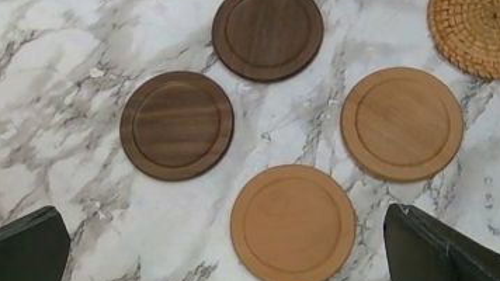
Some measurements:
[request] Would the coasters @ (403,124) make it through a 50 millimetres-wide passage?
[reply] no
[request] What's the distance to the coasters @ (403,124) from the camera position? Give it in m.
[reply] 0.411
